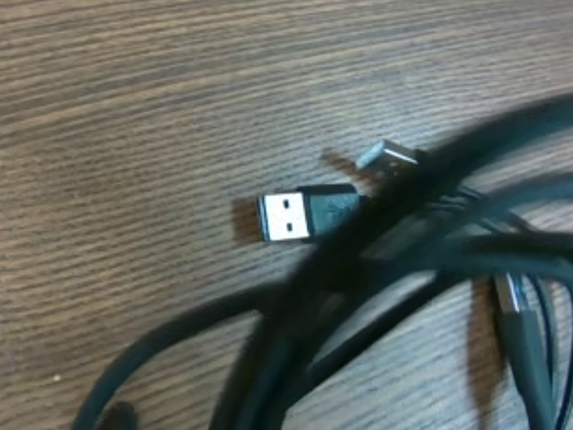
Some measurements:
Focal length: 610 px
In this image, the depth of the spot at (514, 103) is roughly 21.8 centimeters.
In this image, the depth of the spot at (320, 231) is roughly 16.9 centimeters.
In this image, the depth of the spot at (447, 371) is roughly 19.0 centimeters.
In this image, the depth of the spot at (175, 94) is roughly 15.2 centimeters.
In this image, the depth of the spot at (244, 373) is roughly 15.4 centimeters.
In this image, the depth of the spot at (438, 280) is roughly 19.0 centimeters.
